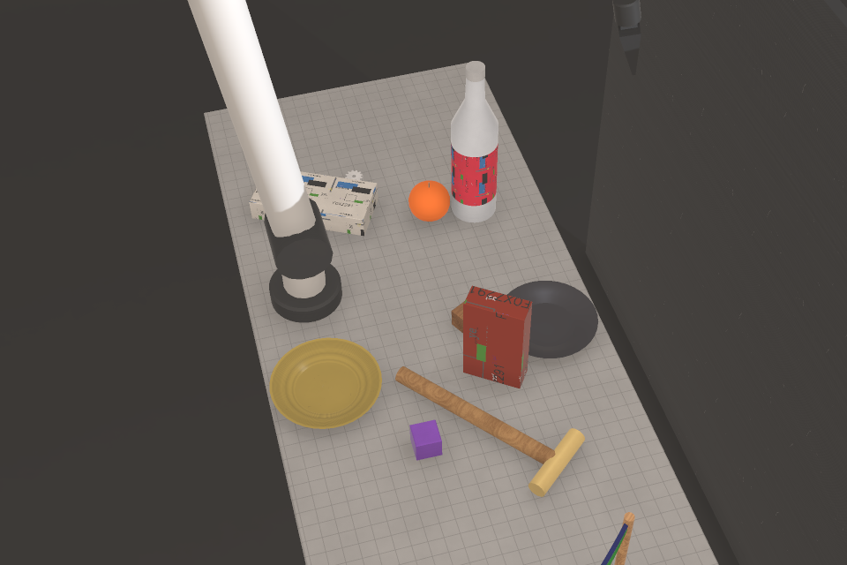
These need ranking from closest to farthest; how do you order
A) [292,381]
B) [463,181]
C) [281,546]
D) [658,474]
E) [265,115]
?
[265,115] < [658,474] < [292,381] < [463,181] < [281,546]

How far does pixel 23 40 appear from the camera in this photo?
134.66 inches

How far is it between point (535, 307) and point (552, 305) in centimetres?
2.7

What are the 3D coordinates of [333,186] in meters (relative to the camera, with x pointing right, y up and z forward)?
(-0.152, 0.162, 2.015)

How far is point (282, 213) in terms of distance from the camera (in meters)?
1.711

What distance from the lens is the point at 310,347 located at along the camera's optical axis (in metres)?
1.820

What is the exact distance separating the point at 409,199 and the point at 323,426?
455mm

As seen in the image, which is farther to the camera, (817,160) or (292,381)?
(292,381)

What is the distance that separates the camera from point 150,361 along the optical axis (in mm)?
2642

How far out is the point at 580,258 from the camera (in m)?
2.816

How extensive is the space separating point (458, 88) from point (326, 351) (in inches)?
26.24

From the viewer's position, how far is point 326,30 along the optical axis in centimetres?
341.8

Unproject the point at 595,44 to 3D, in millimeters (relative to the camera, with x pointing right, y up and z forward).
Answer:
(486, 670, 3347)

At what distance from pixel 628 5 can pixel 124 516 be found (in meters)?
1.454

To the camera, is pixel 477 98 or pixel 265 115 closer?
pixel 265 115

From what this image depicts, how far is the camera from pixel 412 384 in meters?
1.763

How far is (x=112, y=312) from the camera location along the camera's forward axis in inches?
107.82
